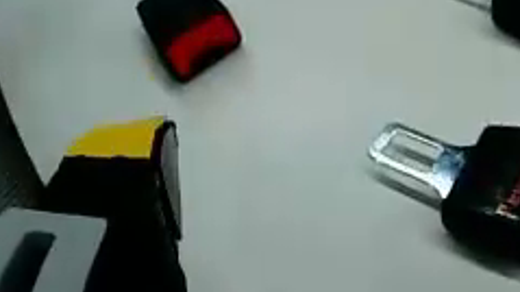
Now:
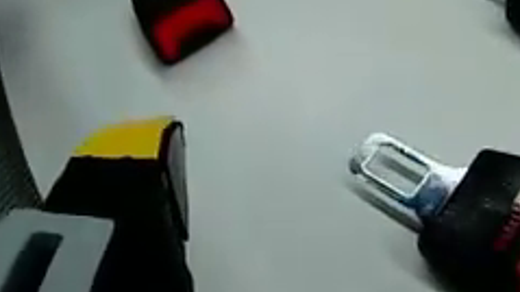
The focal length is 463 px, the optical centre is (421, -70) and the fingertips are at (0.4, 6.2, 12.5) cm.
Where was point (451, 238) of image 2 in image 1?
[469, 206]
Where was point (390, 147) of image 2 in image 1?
[402, 134]
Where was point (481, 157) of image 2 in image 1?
[487, 133]
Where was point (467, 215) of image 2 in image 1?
[480, 184]
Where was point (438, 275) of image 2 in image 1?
[458, 241]
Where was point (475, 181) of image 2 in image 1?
[483, 154]
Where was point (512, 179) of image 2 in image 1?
[516, 149]
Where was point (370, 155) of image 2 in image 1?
[385, 143]
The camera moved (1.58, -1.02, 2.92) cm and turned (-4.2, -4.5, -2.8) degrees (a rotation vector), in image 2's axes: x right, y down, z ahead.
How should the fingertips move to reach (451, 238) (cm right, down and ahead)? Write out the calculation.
In image 1: (469, 206)
Lens distortion: too large to triangulate
Estimated depth ≈ 13.2 cm
Right of the camera ≈ 1.0 cm
Down from the camera ≈ 10.5 cm
From the fingertips = (right, down, depth) − fingertips = (1.0, 10.5, 13.2) − (0.4, 6.2, 12.5) = (0.6, 4.3, 0.7) cm
Between the fingers? no
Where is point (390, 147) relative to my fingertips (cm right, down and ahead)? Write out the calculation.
In image 1: (402, 134)
Lens distortion: large, but it has little effect on this depth
With the camera's turn undone = (402, 134) rotated by (4.2, 4.5, 2.8) degrees = (430, 94)
Disparity in y = 94 − 147 = -53 px
Pixels from centre = 94 − (-70) = 164 px
Depth = (focal length × move down − pixels from centre × move ahead) / disparity = (463 × (-1.02) − 164 × 2.92) / (-53) = (-472.26 − 478.88) / (-53) = -951.14 / (-53) = 17.9 cm
Right of the camera ≈ -1.3 cm
Down from the camera ≈ 9.1 cm
From the fingertips = (right, down, depth) − fingertips = (-1.3, 9.1, 17.9) − (0.4, 6.2, 12.5) = (-1.7, 2.9, 5.4) cm
Between the fingers? no
